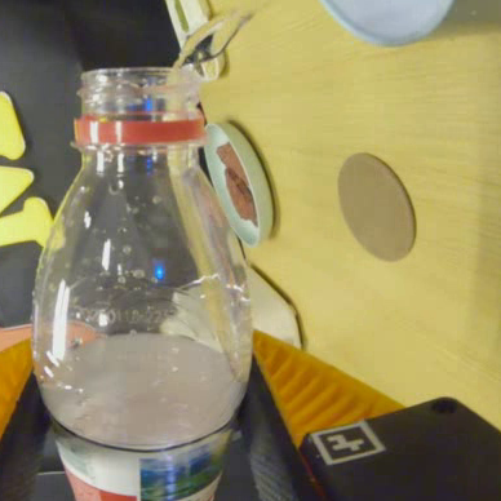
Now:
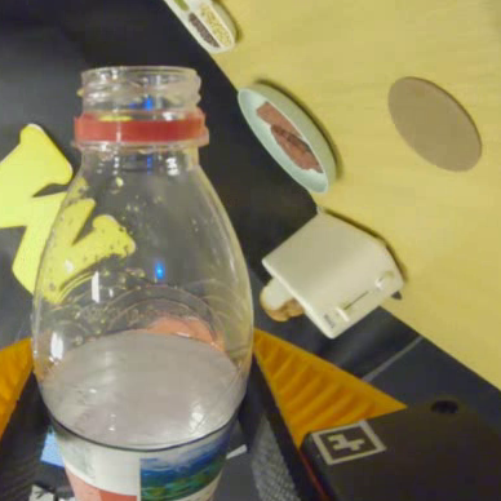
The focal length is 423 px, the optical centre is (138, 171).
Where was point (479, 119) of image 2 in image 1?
[421, 213]
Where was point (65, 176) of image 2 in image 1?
[16, 151]
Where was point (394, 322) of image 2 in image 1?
hidden
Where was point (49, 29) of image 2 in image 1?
[55, 8]
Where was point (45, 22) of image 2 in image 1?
[54, 1]
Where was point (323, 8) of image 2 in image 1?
[310, 63]
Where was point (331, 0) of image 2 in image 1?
[320, 57]
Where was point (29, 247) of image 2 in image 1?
out of view
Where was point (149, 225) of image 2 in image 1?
moved
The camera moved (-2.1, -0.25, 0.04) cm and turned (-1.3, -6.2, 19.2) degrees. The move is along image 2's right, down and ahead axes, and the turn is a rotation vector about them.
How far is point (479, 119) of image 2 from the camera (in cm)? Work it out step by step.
In image 1: (421, 213)
Lens distortion: too large to triangulate
Estimated depth ≈ 23.6 cm
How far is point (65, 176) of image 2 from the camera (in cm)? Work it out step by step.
In image 1: (16, 151)
Lens distortion: small
With the camera's turn undone = (16, 151) rotated by (1.3, 6.2, -19.2) degrees = (62, 175)
Shift in x = 62 - 65 = -3 px, too small to triangulate
Estimated depth ≈ 84.1 cm
